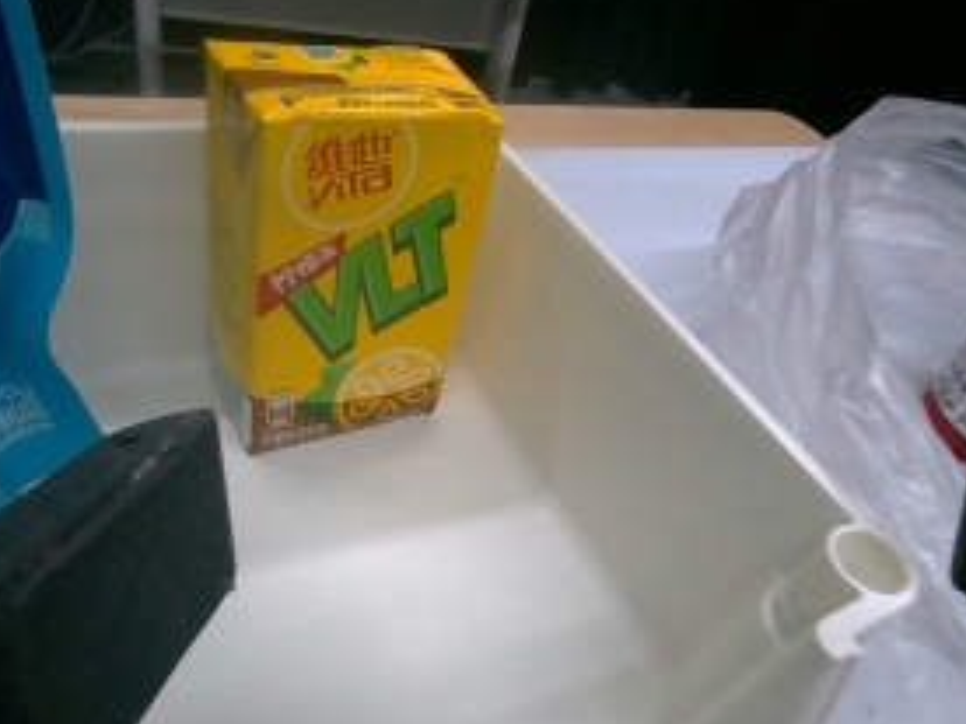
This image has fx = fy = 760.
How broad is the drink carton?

Approximately 2.8 in.

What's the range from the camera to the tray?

8.3 in or so.

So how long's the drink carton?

It comes to about 4.3 in.

